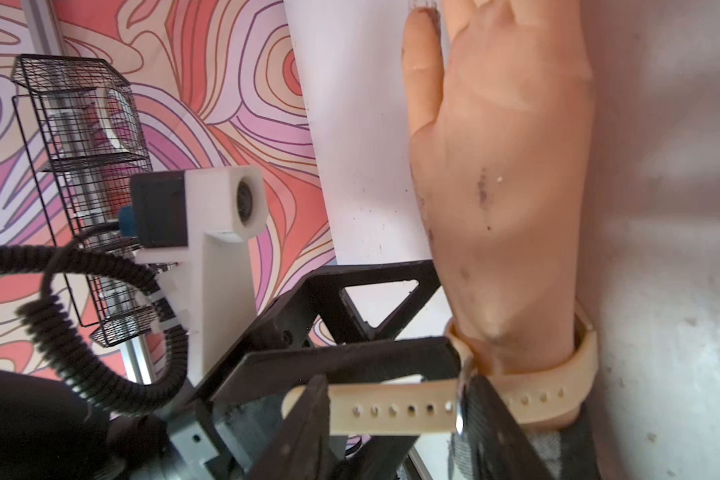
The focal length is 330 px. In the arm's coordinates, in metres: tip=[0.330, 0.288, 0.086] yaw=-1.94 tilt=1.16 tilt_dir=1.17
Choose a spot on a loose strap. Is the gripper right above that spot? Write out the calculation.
Loose strap: at (386, 408)
Where the gripper would land: (512, 350)
Offset right in the picture ~ -0.006 m
Offset up in the picture ~ -0.012 m
Picture right, in the arm's axes = (cos(yaw), sin(yaw)) = (cos(-1.94), sin(-1.94)) = (-0.361, -0.933)
Picture up, in the arm's axes = (-sin(yaw), cos(yaw)) = (0.933, -0.361)
Move = offset right * picture right + offset up * picture up = -0.006 * (-0.361, -0.933) + (-0.012) * (0.933, -0.361) = (-0.009, 0.010) m
New position = tip + move = (0.330, 0.288) + (-0.009, 0.010) = (0.321, 0.298) m
Length of the move = sqrt((-0.009)**2 + 0.010**2) = 0.013 m
Lined up (within 0.02 m)? 0.013 < 0.02, so yes
